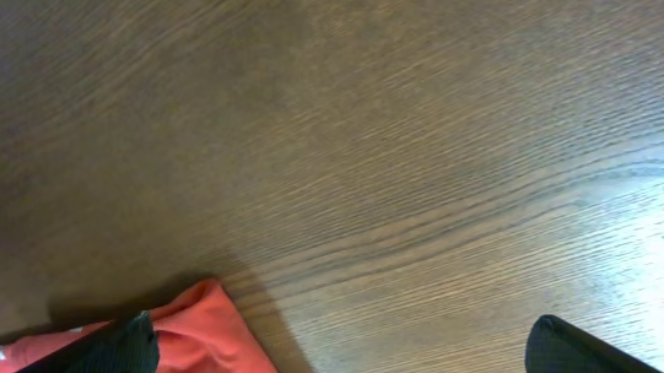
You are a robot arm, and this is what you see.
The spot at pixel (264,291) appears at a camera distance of 27.4 cm.
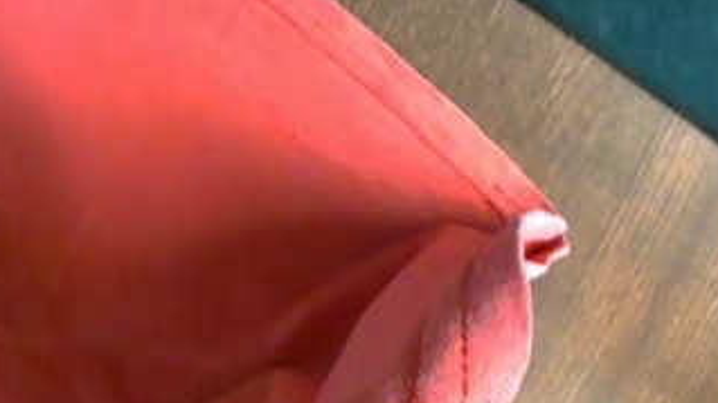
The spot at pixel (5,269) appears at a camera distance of 27.4 cm.
